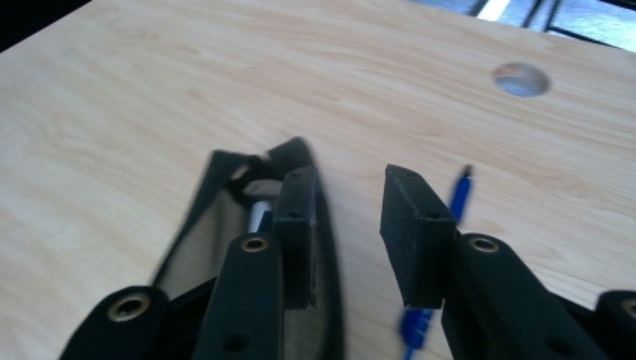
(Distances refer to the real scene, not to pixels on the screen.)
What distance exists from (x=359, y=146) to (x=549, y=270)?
15.8 centimetres

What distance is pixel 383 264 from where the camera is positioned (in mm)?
218

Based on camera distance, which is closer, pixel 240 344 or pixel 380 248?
pixel 240 344

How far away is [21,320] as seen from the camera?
21.5 cm

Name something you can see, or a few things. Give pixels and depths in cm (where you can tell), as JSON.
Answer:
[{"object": "blue pen", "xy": [458, 198], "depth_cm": 23.3}, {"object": "pouch", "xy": [218, 225]}]

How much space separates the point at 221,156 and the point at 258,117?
4.37 inches

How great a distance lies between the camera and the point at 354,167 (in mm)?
264

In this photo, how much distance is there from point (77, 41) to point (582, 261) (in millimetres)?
559

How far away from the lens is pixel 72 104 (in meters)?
0.34

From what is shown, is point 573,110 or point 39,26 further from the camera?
point 39,26

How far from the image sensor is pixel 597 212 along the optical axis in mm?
227

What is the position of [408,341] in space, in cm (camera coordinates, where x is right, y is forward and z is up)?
(5.3, 18.8, -9.4)

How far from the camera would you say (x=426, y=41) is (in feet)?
1.15

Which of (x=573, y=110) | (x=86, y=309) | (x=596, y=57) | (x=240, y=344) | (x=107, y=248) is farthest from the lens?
(x=596, y=57)

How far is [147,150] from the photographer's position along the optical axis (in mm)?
291

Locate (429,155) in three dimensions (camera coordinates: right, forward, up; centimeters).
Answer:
(9.1, 26.5, 2.0)

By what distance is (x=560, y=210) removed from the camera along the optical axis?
22.9cm

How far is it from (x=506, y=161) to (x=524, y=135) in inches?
1.32
